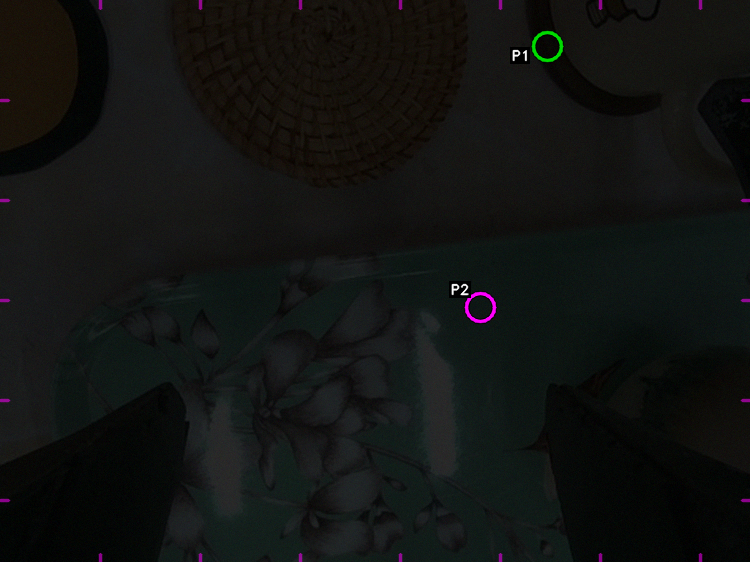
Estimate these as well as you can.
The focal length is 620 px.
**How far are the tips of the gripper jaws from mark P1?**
Around 175mm.

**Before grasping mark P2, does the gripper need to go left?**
No.

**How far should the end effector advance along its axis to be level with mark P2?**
Around 90mm.

